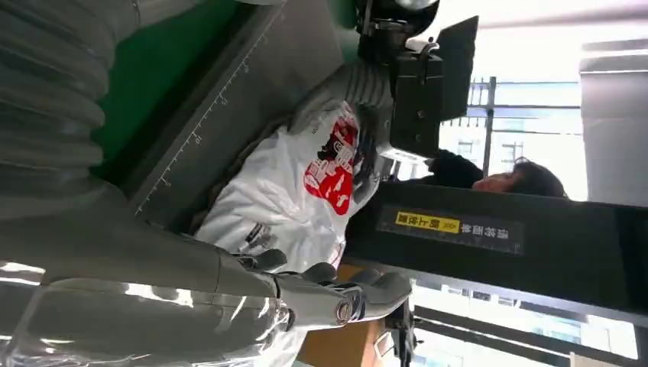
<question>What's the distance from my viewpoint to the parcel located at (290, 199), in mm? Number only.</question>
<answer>336</answer>
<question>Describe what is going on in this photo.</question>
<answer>A grey robotic hand and arm reach in beside a crinkled white plastic package with red printing, which rests against a dark surface. The view is turned on its side, and a dark-haired person can be partly seen in the bright background near large windows.</answer>
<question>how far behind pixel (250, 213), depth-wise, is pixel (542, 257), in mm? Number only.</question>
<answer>114</answer>
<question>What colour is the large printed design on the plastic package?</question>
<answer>The large printed design is red.</answer>
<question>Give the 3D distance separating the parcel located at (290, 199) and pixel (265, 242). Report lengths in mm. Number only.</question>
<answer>51</answer>
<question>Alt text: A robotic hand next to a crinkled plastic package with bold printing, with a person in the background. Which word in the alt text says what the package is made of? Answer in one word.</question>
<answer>Plastic</answer>
